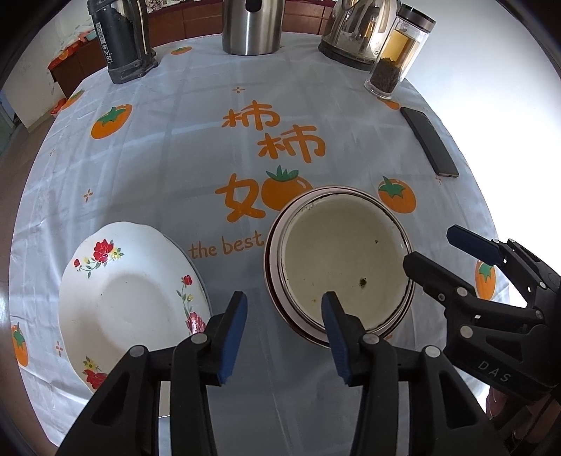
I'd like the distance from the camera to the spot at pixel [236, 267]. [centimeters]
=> It's 20.0 cm away.
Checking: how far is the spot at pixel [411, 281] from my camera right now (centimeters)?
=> Depth: 14.6 cm.
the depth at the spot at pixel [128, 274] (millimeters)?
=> 167 mm or so.
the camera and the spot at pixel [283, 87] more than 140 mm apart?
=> yes
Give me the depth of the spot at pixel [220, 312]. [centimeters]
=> Roughly 18.6 cm.
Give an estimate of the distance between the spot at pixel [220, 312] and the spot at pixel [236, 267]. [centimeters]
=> They're about 4.5 cm apart.
